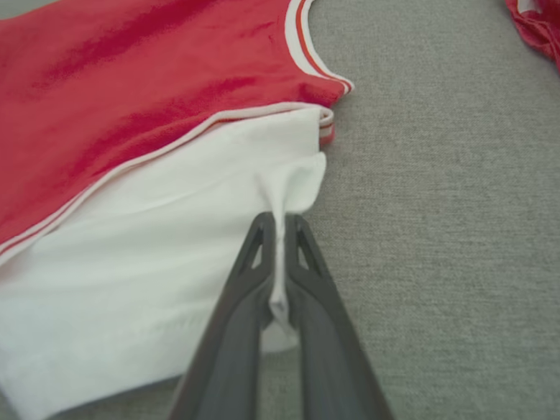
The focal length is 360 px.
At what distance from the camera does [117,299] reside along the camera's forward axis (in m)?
0.120

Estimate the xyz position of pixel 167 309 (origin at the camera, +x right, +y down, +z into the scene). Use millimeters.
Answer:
(-37, 32, 116)

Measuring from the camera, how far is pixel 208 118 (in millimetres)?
157

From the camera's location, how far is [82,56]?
7.87 inches

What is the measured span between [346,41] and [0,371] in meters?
0.229

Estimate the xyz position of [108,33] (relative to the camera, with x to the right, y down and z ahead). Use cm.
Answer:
(-10.3, -10.7, 20.4)

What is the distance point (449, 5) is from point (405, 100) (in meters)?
0.123

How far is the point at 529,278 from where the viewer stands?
12.7cm

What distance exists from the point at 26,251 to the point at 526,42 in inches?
11.01

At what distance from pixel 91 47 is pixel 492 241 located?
230 mm

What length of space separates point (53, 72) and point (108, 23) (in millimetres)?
44

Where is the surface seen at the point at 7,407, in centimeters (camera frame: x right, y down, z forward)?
(-8.9, 6.4, 11.1)

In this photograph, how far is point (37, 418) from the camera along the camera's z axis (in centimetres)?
10.5

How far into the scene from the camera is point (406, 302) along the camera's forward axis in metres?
0.123

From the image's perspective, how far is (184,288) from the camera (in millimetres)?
119

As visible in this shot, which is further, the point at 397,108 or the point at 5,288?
the point at 397,108

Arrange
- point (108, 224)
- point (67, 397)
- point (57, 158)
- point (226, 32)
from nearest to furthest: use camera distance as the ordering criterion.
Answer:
1. point (67, 397)
2. point (108, 224)
3. point (57, 158)
4. point (226, 32)

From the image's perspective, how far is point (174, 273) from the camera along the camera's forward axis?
122mm

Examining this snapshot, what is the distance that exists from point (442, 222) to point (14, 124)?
0.703 feet

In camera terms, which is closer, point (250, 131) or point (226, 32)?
point (250, 131)

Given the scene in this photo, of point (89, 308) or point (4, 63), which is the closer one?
point (89, 308)

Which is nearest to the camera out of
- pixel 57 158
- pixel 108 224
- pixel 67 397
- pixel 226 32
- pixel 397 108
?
pixel 67 397

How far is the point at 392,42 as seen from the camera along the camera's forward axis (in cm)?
21.2
